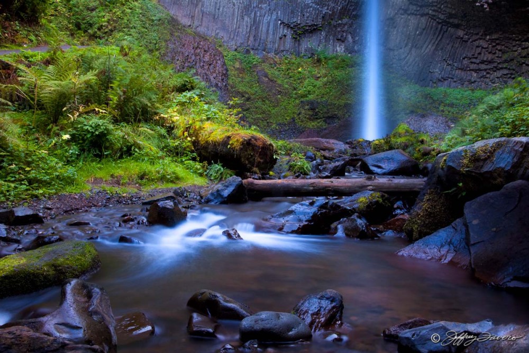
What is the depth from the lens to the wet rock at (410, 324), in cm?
238.7
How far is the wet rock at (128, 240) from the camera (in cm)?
450.8
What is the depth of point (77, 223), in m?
4.916
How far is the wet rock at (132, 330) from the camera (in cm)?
239.6
